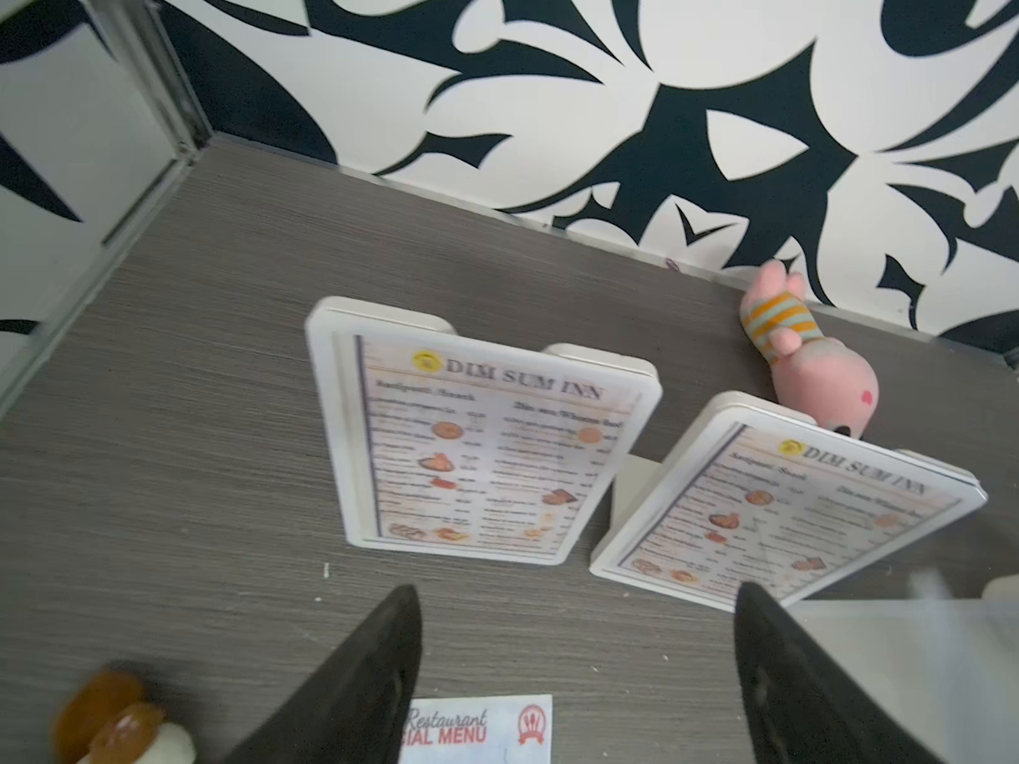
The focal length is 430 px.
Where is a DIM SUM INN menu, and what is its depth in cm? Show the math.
Position in the image: (483, 436)
Edges: (324, 416), (611, 475)
Size in the image = sqrt((611 - 324)**2 + (475 - 416)**2) = 293 px
Actual size ~ 16.6 cm
Depth = focal length * actual size / size in the image = 430 * 16.6 / 293 = 24.4 cm
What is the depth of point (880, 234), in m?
0.535
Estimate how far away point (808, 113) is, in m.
0.430
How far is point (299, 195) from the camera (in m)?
0.456
